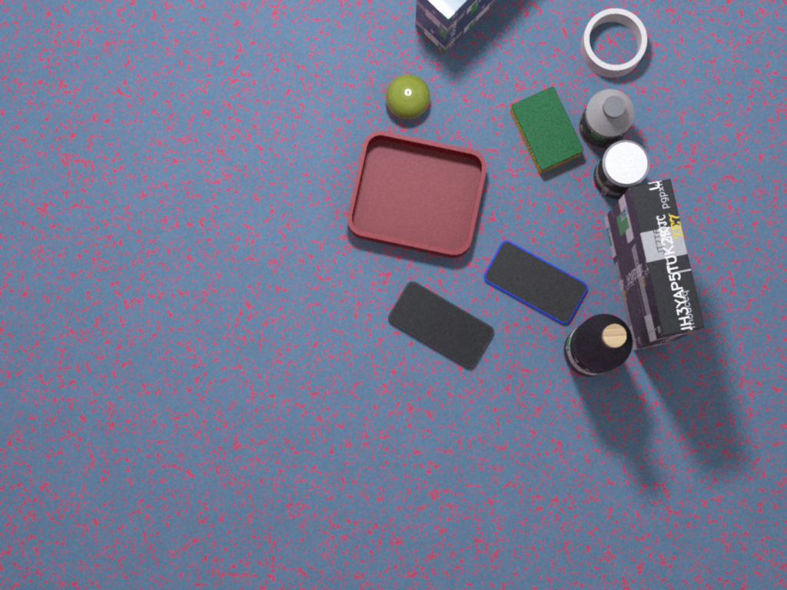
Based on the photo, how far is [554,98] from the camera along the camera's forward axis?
259.8cm

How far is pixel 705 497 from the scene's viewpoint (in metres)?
2.579

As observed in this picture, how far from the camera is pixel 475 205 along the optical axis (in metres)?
2.579

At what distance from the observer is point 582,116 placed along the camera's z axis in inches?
101.37

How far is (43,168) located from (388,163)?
0.505 metres

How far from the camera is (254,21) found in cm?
264.8

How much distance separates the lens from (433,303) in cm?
259.9

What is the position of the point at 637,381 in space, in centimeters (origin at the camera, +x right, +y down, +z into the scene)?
(35.3, 12.5, 259.5)

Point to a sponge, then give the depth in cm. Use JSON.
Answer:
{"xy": [546, 130], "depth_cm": 259.3}

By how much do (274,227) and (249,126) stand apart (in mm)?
154

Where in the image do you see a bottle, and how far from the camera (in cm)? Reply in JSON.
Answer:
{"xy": [598, 345], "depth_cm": 236.4}

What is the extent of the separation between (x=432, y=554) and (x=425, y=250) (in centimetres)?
43.6

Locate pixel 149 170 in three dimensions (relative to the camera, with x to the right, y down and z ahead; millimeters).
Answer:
(-357, -183, 2627)

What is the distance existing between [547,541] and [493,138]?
0.591 m

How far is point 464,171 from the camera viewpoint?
2.622 m

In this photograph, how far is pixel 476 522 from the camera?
101.44 inches
